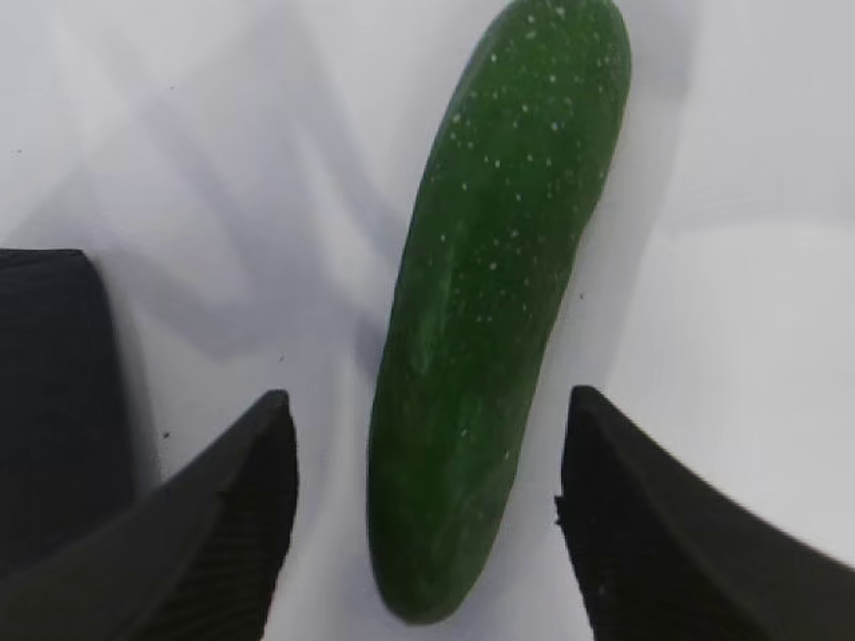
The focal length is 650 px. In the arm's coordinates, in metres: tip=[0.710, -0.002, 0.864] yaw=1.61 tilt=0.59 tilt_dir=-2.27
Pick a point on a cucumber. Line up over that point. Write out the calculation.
Cucumber: at (494, 307)
Going straight down, the gripper lands at: (515, 384)
Error right in the image ≈ -0.002 m
Error up in the image ≈ 0.021 m
Image right, in the arm's axes = (cos(yaw), sin(yaw)) = (cos(1.61), sin(1.61)) = (-0.039, 0.999)
Image up, in the arm's axes = (-sin(yaw), cos(yaw)) = (-0.999, -0.039)
Move = error right · image right + error up · image up = -0.002 · (-0.039, 0.999) + 0.021 · (-0.999, -0.039) = (-0.021, -0.003) m
Target = tip + move = (0.710, -0.002) + (-0.021, -0.003) = (0.689, -0.005) m
Length of the move = √((-0.021)² + (-0.003)²) = 0.021 m
Lined up before the move (within 0.02 m)? 0.021 ≥ 0.02, so no
